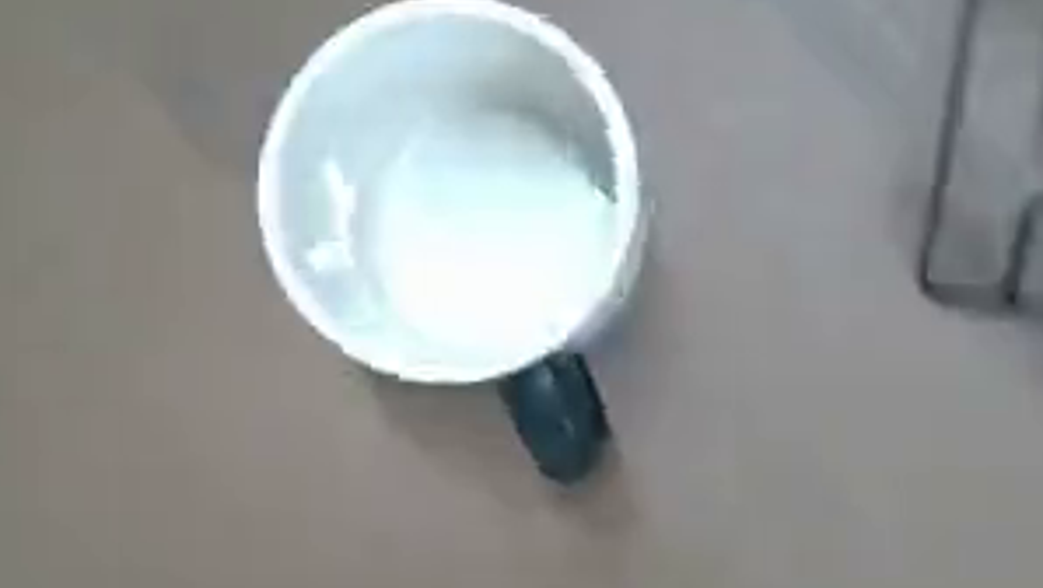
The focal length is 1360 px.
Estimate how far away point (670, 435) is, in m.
0.402
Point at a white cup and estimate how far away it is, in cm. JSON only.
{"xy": [446, 187], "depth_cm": 41.9}
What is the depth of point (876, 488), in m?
0.391
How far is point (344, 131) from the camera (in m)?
0.374
